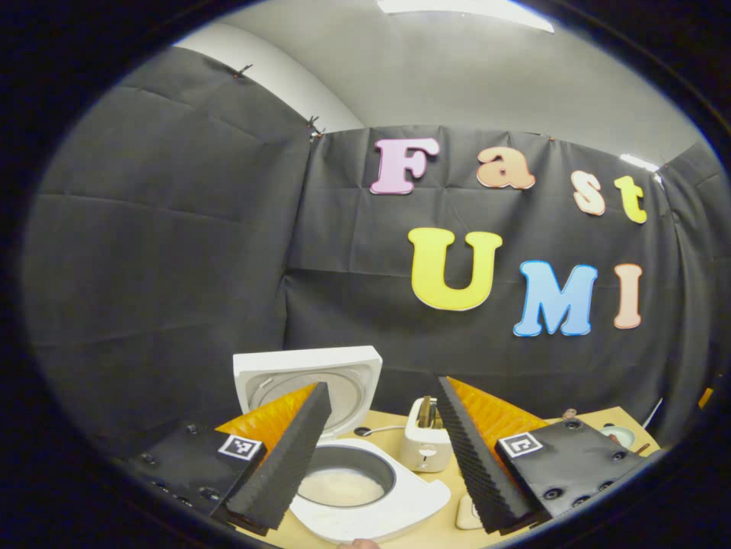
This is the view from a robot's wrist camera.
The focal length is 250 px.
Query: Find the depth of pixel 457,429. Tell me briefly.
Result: Approximately 8.8 cm.
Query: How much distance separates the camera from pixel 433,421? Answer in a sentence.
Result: It's about 49.3 cm away.
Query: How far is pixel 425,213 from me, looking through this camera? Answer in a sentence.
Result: I'd say 87.8 cm.
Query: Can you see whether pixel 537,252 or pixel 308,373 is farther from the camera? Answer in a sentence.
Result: Pixel 537,252 is the farther one.
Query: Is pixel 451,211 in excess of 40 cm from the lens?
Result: yep
